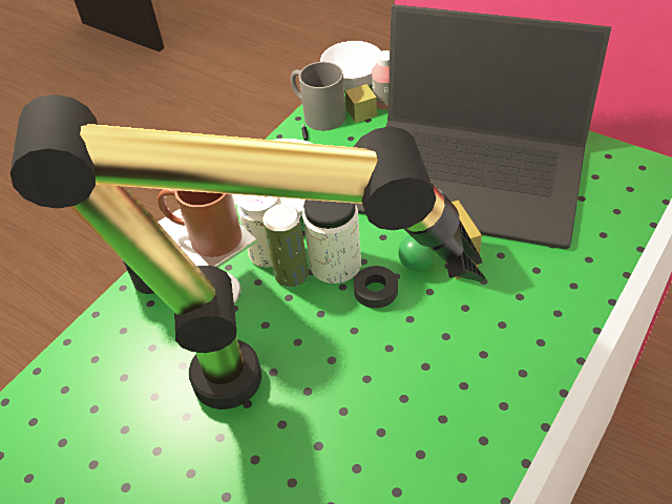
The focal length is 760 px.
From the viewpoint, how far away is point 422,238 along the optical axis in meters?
0.852

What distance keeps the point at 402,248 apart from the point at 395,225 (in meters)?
0.354

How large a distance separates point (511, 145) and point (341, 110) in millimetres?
311

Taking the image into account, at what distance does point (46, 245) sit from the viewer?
2.445 m

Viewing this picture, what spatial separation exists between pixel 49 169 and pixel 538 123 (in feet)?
2.872

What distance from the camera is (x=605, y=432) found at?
1890mm

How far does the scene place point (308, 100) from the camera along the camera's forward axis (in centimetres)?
136.4

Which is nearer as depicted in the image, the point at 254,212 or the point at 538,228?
the point at 254,212

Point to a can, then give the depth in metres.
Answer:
(286, 245), 1.091 metres

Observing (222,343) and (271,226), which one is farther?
(271,226)

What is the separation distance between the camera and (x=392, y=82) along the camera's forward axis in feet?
4.415

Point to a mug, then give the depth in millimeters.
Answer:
[321, 101], 1354 millimeters

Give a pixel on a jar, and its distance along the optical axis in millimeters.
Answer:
(332, 239), 1085 millimeters

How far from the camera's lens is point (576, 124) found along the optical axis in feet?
4.224

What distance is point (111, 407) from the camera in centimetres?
105.0

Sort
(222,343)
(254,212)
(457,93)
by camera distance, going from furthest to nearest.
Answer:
(457,93)
(254,212)
(222,343)

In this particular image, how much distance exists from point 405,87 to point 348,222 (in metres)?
0.378

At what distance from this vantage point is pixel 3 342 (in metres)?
2.200

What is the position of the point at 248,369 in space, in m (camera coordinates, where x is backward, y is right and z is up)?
(-1.035, -0.119, -0.159)

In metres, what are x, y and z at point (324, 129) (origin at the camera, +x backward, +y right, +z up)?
(-1.403, -0.020, 0.225)

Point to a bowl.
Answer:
[353, 61]
